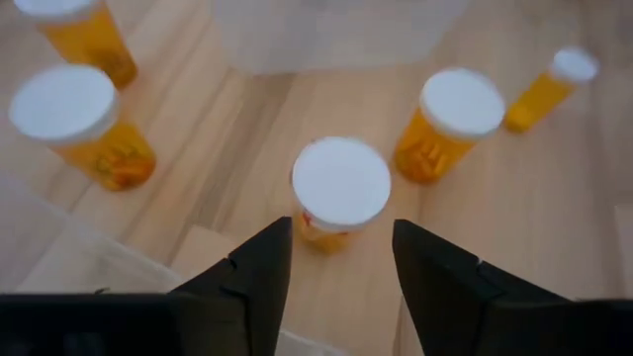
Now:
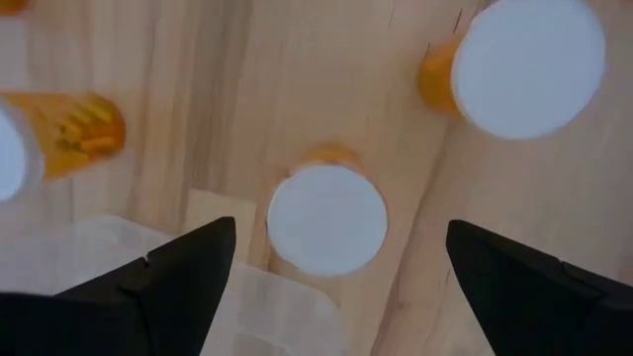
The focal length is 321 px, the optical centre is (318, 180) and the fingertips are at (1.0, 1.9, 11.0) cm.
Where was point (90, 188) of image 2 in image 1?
[94, 210]
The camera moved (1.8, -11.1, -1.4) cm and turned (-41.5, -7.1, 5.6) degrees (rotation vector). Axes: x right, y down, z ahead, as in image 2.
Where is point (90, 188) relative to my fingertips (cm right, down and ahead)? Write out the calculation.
Match in image 1: (94, 210)
Lens distortion: small
With the camera's turn undone = (94, 210) rotated by (41.5, 7.1, -5.6) degrees = (106, -20)
Disparity in y = -20 - 188 = -208 px
Pixels from centre = -20 - 180 = -200 px
Depth = (focal length · move down - pixels from centre · move ahead) / disparity = (321 · (-11.1) - (-200) · (-1.4)) / (-208) = (-3563.1 - 280) / (-208) = -3843.1 / (-208) = 18.5 cm
Right of the camera ≈ -13.3 cm
Down from the camera ≈ 0.4 cm
From the fingertips = (right, down, depth) - fingertips = (-13.3, 0.4, 18.5) - (1.0, 1.9, 11.0) = (-14.3, -1.5, 7.5) cm
Would closing now pinch that exact spot? no
